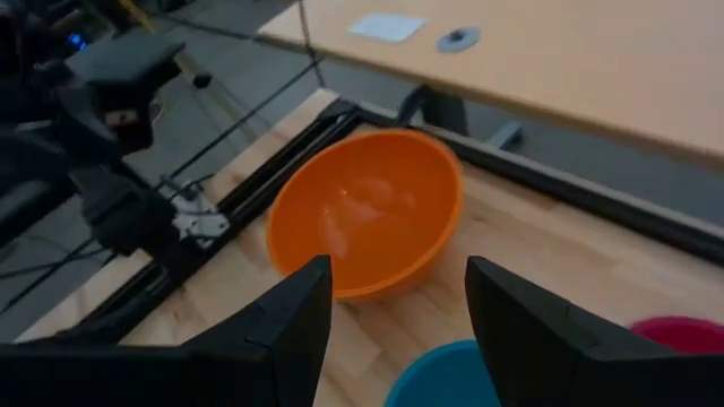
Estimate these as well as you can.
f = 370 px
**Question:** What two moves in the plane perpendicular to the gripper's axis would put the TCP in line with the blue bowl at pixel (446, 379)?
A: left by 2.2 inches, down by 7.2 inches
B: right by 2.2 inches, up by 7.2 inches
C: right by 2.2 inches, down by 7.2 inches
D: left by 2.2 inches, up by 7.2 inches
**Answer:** C

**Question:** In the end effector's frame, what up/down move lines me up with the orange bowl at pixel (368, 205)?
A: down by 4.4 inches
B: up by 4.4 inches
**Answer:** A

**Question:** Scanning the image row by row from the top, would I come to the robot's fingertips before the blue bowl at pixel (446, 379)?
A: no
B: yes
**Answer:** B

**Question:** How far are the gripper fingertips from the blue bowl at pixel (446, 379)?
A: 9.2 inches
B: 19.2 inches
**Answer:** A

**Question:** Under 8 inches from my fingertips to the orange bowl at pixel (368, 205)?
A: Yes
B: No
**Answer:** B

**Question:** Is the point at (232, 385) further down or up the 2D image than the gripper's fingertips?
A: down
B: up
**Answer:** A

